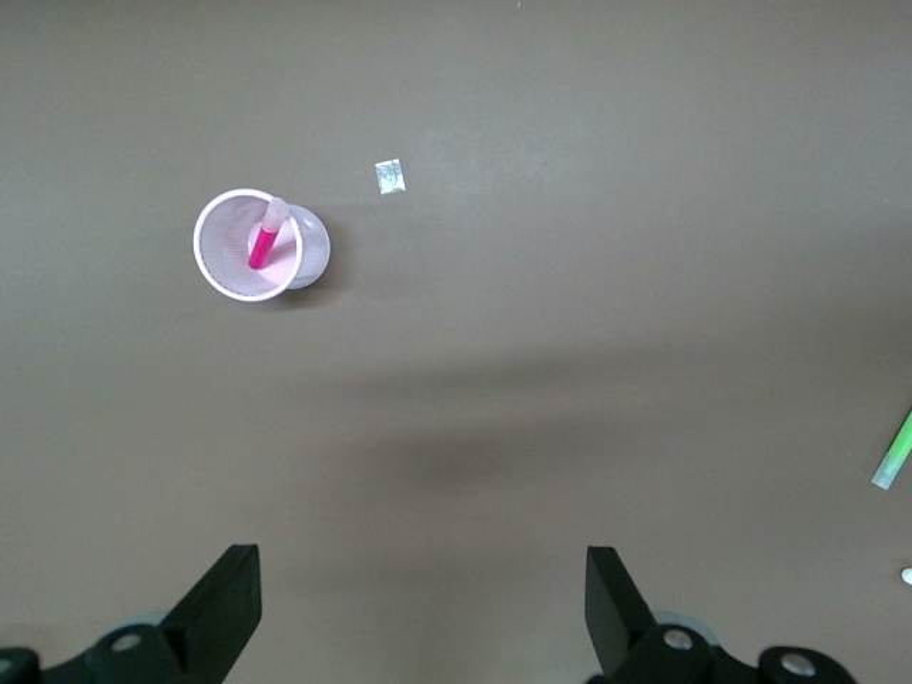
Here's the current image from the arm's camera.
If I want the fingers aimed exactly at the pink marker located at (277, 213), how do I shift them without going forward? Tell me briefly.
Answer:
That's 0.133 m left and 0.144 m up.
fingertips to the pink marker located at (277, 213), forward component along the gripper's axis only? Tell me briefly.
Answer:
It's 0.278 m.
